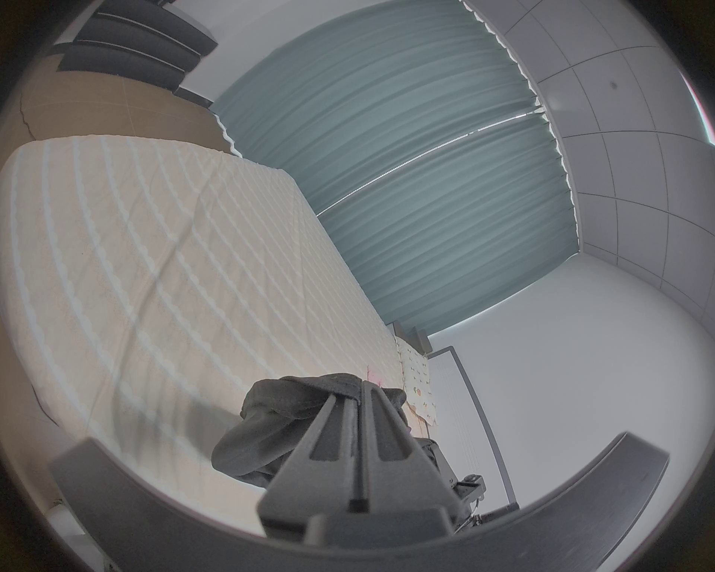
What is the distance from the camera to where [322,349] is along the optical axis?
63.0 cm

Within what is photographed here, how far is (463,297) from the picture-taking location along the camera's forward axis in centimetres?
187.2

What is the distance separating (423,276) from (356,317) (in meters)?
0.986

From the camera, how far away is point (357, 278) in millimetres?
1851

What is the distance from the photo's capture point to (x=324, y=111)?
4.161 ft

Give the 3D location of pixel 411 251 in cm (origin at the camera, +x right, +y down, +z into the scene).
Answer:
(50.6, -30.8, 171.3)

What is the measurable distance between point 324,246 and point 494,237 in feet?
5.182

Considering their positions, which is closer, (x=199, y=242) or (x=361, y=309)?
(x=199, y=242)

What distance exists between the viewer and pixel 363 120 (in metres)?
1.287

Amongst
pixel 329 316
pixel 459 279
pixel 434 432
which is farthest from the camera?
pixel 459 279

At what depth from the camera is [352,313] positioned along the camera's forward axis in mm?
1080

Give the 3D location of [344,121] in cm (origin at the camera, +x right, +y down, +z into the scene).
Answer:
(-9.8, -135.9, 129.9)

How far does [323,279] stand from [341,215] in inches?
35.94

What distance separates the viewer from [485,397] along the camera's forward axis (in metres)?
1.152

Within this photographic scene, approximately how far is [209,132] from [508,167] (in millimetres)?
2676

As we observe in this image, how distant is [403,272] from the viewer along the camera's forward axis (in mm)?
1802

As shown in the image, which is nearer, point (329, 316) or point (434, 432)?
point (329, 316)

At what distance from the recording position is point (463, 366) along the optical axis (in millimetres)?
1497

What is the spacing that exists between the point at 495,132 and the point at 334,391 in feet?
7.108

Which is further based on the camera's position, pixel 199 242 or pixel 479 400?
pixel 479 400

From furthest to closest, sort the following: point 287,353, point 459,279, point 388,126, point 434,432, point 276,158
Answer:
point 459,279, point 276,158, point 388,126, point 434,432, point 287,353

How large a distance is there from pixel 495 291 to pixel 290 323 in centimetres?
211.5

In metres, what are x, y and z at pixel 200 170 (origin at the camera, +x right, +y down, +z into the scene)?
(-0.458, -0.338, 0.418)
